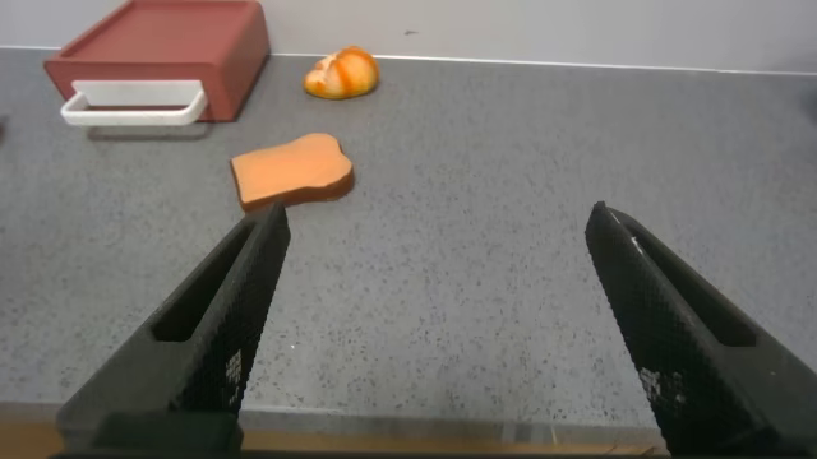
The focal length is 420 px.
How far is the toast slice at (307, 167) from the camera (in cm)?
42.7
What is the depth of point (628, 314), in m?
0.100
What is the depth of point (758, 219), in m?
0.415
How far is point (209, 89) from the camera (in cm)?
48.9
